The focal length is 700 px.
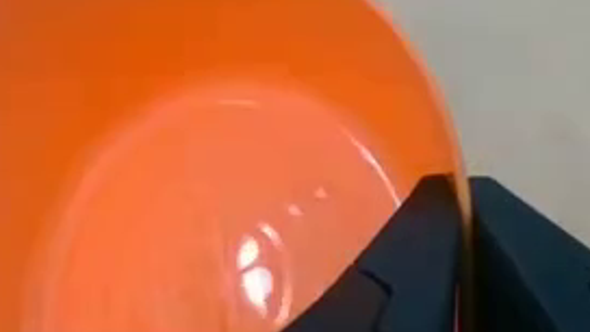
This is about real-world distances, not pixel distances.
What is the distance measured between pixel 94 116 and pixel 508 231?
0.340 ft

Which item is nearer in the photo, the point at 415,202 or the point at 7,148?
the point at 415,202

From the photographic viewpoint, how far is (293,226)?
0.141 metres

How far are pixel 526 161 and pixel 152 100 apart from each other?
0.632 ft

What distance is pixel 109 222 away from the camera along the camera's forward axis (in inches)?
6.21

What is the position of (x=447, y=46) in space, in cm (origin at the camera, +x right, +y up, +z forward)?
(7.6, 5.9, 34.0)

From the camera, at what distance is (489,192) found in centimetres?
9.7

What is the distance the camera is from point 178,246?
150 millimetres

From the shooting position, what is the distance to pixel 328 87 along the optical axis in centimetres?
14.1

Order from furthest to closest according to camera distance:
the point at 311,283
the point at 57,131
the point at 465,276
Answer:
1. the point at 57,131
2. the point at 311,283
3. the point at 465,276

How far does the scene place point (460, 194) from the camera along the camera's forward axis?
9.6 centimetres

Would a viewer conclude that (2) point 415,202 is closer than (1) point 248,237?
Yes

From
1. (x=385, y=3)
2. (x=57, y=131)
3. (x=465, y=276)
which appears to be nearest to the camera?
(x=465, y=276)

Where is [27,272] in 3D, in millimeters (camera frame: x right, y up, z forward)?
(-56, -22, 161)

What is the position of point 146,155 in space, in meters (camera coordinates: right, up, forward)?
(-0.031, 0.003, 0.157)

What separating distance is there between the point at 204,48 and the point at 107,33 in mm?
20

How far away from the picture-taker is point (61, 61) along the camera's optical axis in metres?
0.152

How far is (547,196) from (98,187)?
0.640 ft

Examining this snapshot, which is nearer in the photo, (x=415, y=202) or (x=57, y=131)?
(x=415, y=202)

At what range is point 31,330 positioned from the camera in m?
0.159

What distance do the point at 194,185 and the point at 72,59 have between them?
0.036 metres

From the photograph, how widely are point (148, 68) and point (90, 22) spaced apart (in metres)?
0.015

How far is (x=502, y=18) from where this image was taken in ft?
1.093
